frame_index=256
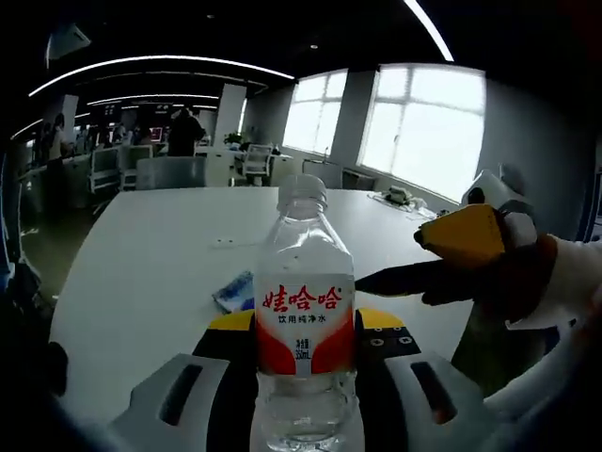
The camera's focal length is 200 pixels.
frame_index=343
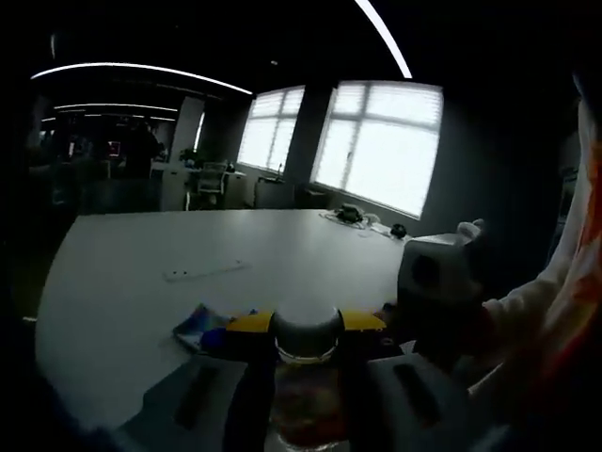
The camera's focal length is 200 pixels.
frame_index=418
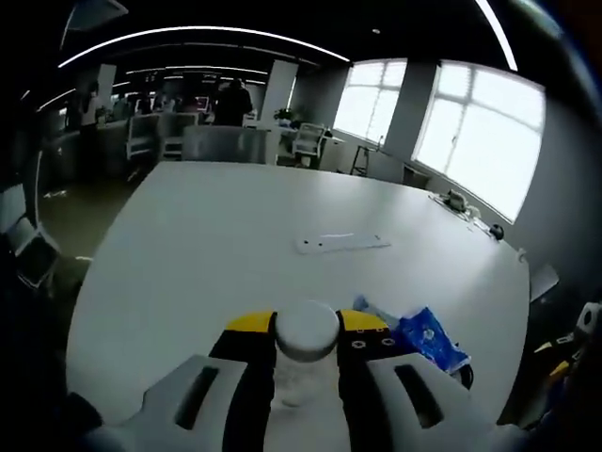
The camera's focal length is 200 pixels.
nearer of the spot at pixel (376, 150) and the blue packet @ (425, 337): blue packet @ (425, 337)
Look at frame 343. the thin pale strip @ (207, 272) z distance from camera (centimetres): 53
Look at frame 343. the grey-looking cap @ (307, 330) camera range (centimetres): 8
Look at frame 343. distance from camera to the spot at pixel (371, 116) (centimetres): 241
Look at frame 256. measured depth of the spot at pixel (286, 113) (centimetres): 431
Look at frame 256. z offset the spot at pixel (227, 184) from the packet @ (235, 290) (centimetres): 274
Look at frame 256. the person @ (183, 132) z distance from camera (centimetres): 207
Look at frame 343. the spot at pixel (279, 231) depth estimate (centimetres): 105
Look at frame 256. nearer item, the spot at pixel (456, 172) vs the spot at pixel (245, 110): spot at pixel (456, 172)
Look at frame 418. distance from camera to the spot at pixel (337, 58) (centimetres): 347
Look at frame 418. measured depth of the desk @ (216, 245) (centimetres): 37
